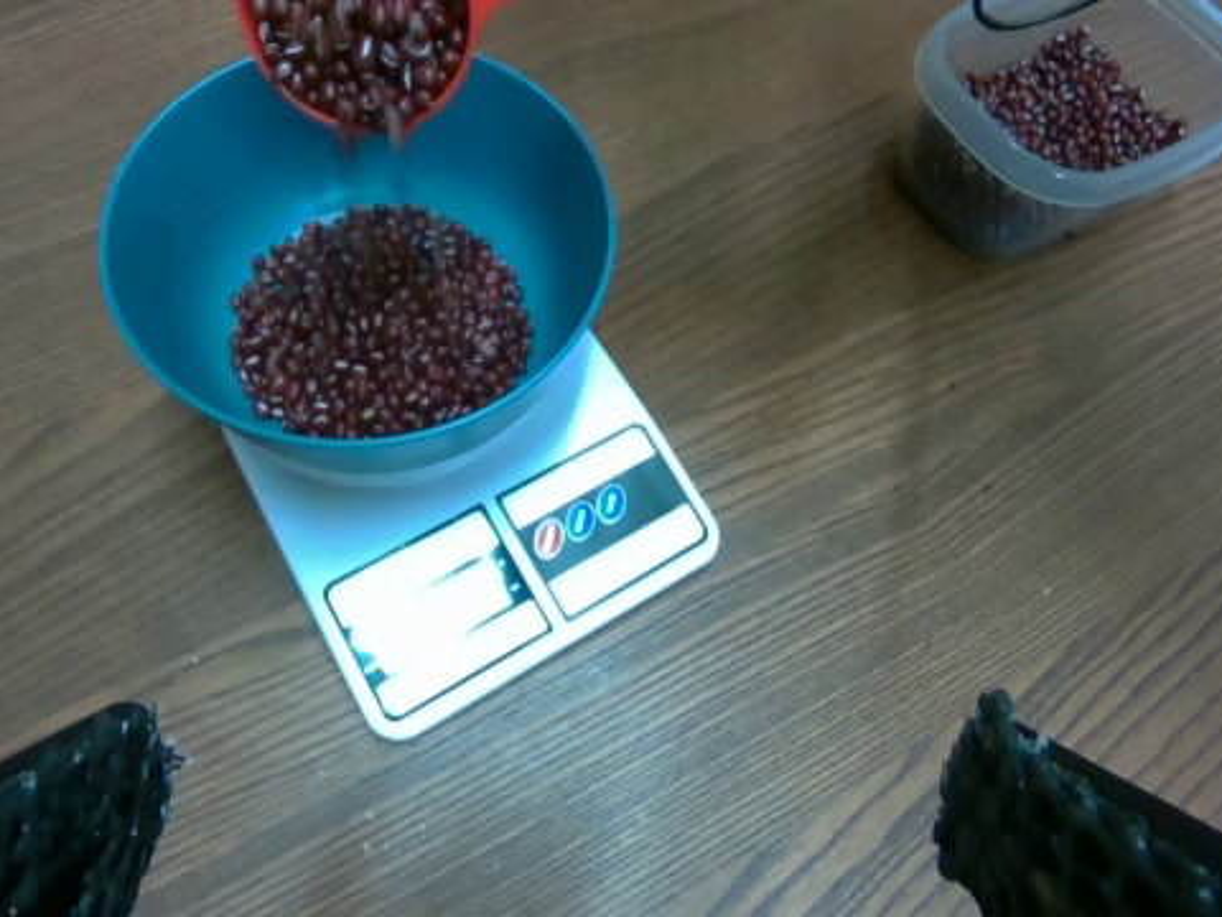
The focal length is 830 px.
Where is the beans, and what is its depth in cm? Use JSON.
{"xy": [380, 322], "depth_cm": 31.5}
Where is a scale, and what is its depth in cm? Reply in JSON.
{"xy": [492, 574], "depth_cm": 31.3}
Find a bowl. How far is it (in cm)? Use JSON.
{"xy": [528, 177], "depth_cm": 32.7}
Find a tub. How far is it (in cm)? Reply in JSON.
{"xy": [1078, 126], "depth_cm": 41.6}
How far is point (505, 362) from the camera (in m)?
0.319
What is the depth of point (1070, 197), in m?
0.346
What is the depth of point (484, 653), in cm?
30.4
